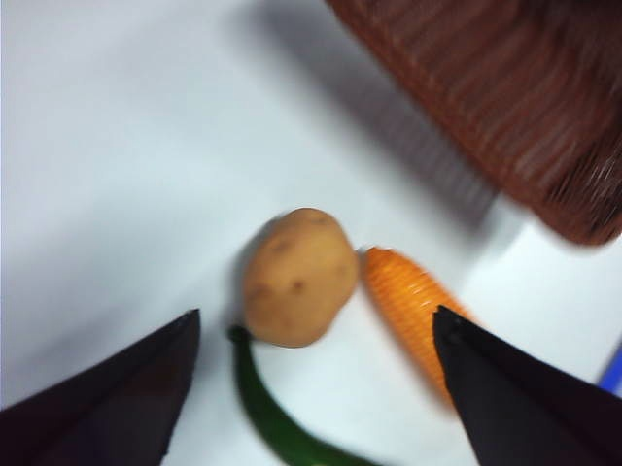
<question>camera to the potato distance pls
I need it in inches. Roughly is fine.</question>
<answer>Roughly 10 inches.</answer>
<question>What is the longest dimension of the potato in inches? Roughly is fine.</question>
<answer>Around 3 inches, longest side.</answer>
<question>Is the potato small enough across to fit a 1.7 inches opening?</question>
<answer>No</answer>
